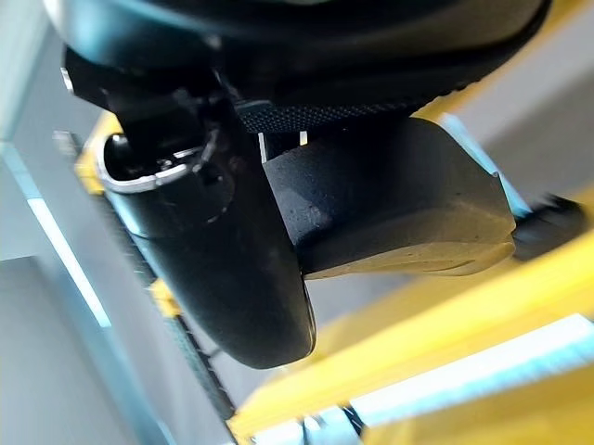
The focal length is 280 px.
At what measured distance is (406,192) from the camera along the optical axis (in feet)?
0.34

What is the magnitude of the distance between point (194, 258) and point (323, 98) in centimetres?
5.2

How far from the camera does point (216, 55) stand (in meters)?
0.05

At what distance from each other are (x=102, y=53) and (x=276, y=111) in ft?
0.12

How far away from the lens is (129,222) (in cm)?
7.0

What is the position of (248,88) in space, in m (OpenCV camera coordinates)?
(-0.010, -0.029, 0.058)

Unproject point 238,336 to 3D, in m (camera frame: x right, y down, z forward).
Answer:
(-0.021, 0.037, 0.099)

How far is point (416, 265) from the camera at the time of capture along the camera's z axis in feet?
0.41

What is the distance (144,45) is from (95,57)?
1.1cm

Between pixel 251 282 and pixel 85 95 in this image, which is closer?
pixel 85 95

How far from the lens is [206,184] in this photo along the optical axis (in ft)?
0.21

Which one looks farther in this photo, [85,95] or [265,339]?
[265,339]

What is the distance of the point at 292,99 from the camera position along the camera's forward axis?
0.06 m

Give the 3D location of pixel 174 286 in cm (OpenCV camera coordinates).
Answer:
(-3.7, 1.7, 8.5)

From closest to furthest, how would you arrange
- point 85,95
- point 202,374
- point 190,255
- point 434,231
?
point 85,95 → point 190,255 → point 434,231 → point 202,374

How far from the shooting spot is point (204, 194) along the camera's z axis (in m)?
0.06

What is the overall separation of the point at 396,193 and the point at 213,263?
0.07 meters

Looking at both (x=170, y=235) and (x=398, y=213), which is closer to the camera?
(x=170, y=235)

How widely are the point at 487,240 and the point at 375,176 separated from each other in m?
0.07

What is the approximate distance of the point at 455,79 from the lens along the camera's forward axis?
59mm

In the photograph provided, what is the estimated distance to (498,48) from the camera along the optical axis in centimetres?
5.1

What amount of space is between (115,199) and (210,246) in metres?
0.02

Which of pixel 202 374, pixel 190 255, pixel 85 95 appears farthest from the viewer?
pixel 202 374
